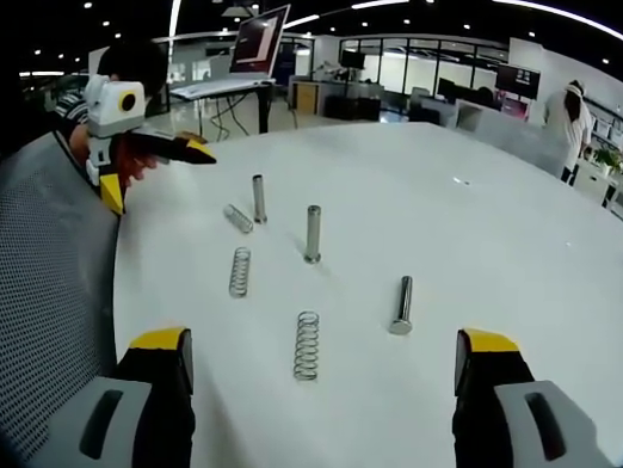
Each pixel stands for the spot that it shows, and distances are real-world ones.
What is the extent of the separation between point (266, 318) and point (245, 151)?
453mm

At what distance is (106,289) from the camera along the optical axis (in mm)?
211

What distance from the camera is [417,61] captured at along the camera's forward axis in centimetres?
404.8

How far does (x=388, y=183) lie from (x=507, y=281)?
0.26m

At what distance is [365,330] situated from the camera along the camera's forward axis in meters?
0.18

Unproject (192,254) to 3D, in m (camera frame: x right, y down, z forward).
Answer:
(-0.128, 0.023, 0.252)

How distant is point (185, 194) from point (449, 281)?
0.39m

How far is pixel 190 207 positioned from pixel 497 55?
5.44 m

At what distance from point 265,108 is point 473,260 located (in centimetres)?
86.2

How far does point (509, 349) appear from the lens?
0.208 ft

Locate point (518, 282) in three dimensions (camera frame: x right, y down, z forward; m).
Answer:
(0.239, 0.059, 0.216)

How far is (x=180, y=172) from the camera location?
0.45m

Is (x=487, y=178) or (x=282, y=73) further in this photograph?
(x=282, y=73)

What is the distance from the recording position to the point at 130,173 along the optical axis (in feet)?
0.95

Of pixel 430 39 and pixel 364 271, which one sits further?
pixel 430 39

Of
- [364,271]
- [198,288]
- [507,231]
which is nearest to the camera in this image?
[198,288]

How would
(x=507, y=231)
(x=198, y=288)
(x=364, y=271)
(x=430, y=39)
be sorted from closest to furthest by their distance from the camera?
(x=198, y=288), (x=364, y=271), (x=507, y=231), (x=430, y=39)

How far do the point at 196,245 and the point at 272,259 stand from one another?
0.303 feet

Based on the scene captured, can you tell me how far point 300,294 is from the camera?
8.47 inches

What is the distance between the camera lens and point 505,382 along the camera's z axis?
0.05 metres

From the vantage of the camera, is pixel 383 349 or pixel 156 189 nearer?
pixel 383 349

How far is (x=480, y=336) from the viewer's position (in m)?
0.08

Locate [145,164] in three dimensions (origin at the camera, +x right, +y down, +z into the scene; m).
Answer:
(-0.238, -0.097, 0.295)
